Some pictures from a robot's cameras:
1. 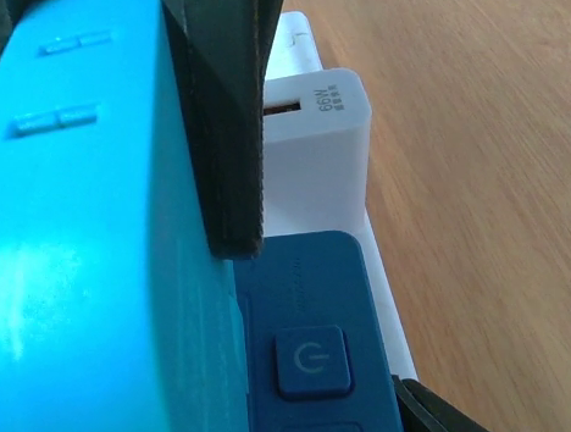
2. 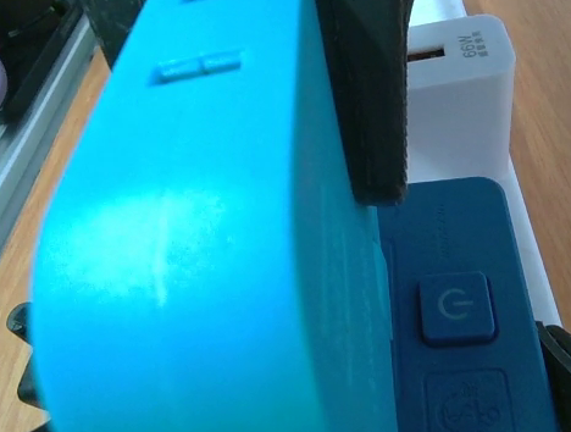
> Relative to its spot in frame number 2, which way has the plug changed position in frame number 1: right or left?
left
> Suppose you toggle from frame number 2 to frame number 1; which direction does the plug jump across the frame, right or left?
left
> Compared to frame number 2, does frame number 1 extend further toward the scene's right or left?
right
